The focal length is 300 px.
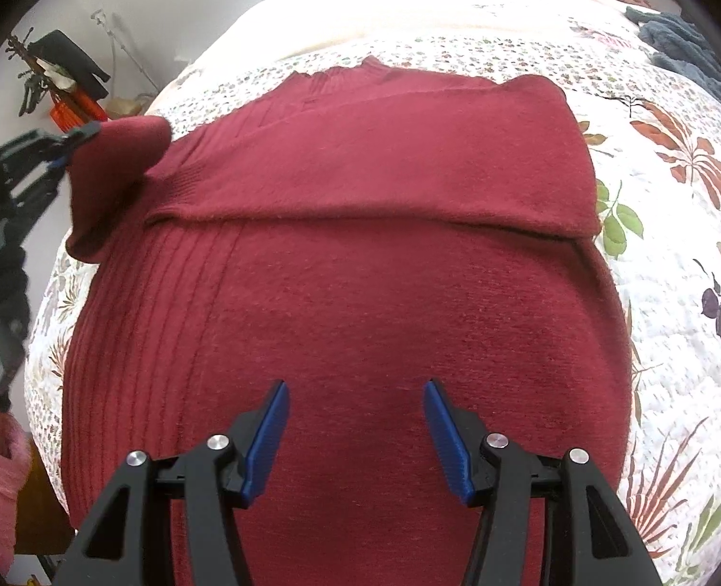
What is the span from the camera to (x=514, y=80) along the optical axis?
17.8cm

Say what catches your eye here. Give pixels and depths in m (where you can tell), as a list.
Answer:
- dark red knit sweater [357, 289]: 0.158 m
- floral quilt [682, 279]

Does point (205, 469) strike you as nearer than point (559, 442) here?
Yes

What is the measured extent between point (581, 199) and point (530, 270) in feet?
0.221

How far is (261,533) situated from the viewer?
11.9 cm

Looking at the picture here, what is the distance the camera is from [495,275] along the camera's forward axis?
5.53 inches

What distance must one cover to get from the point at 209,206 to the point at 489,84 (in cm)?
28.4

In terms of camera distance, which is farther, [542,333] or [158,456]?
[158,456]

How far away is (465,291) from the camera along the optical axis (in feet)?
0.464

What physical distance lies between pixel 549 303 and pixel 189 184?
0.323 m

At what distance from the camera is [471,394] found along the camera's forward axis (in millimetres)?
123

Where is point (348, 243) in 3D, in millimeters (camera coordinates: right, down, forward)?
(-7, -29, 171)

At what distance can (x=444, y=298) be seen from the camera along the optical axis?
0.470ft

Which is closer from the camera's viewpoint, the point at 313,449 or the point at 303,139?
the point at 313,449

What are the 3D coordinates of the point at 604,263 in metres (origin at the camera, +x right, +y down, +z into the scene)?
(0.137, -0.019, 0.123)

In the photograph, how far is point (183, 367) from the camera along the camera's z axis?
166mm

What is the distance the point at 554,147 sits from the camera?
0.153 meters

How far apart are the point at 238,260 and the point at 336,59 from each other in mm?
336
